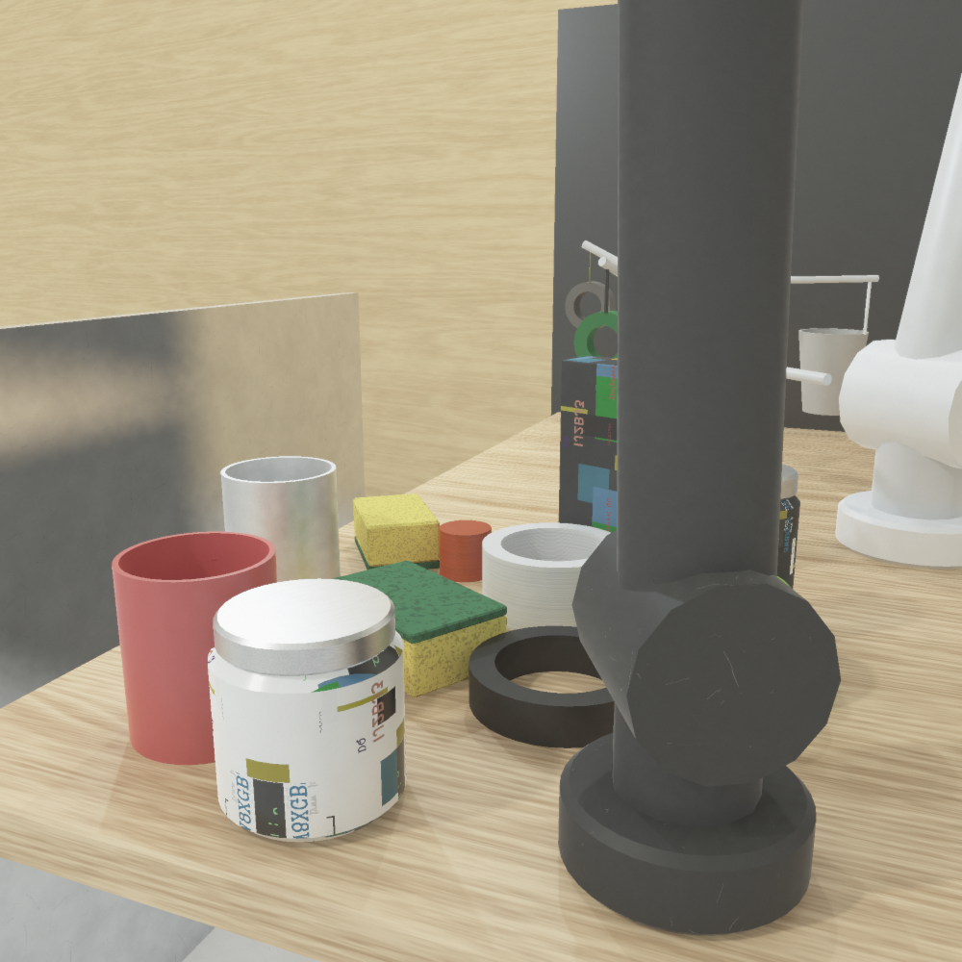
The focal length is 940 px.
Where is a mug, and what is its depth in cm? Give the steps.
Location: (287, 512)
Endpoints: (224, 522), (337, 516)
Span in the image = sqrt((337 - 224)^2 + (522 - 516)^2) = 113 px
Real span: about 8.0 cm
Depth = focal length * real span / span in the image = 940 * 8.0 / 113 = 66.5 cm
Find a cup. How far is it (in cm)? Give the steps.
Location: (827, 360)
Endpoints: (833, 329), (833, 415)
Span in the image = 415 - 329 = 86 px
Real span: about 9.3 cm
Depth = focal length * real span / span in the image = 940 * 9.3 / 86 = 101.7 cm
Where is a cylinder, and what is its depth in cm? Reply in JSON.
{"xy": [462, 549], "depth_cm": 72.6}
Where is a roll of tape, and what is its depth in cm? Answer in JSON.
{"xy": [534, 707], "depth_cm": 49.1}
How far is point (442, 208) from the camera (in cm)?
316.4
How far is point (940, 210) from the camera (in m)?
0.753
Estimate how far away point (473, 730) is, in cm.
51.1
